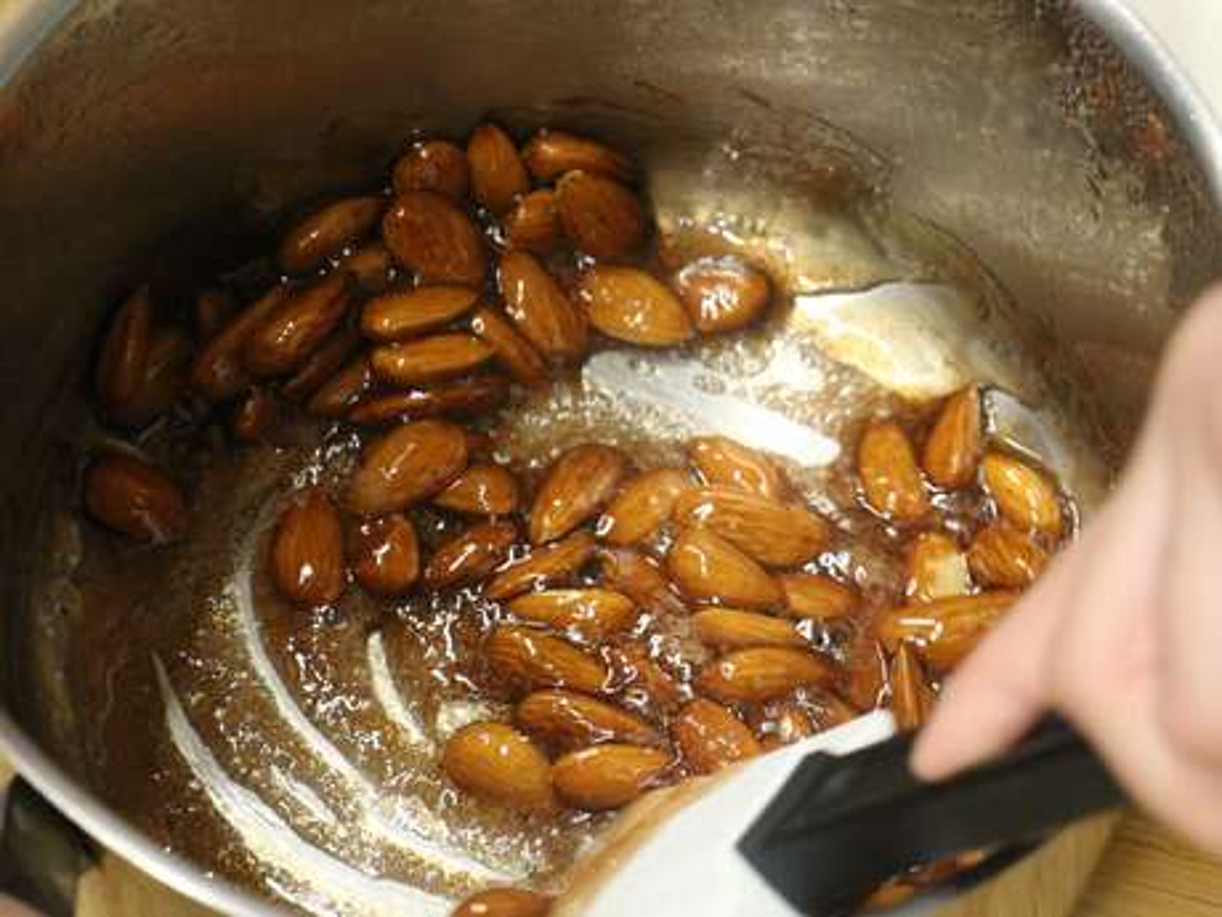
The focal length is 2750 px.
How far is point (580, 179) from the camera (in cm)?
46.6
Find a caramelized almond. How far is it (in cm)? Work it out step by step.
Location: (633, 306)
Edge pixels: (580, 283), (692, 336)
Size in the image = √((692 - 580)² + (336 - 283)²) = 124 px
Real size ≈ 2.1 cm
Distance from the camera = focal length · real size / size in the image = 2750 · 2.1 / 124 = 46.6 cm
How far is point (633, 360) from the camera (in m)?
0.468
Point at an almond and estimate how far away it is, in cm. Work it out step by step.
Location: (434, 400)
Edge pixels: (349, 415), (508, 389)
Size in the image = √((508 - 349)² + (415 - 389)²) = 161 px
Real size ≈ 2.7 cm
Distance from the camera = focal length · real size / size in the image = 2750 · 2.7 / 161 = 46.1 cm
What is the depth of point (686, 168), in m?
0.482
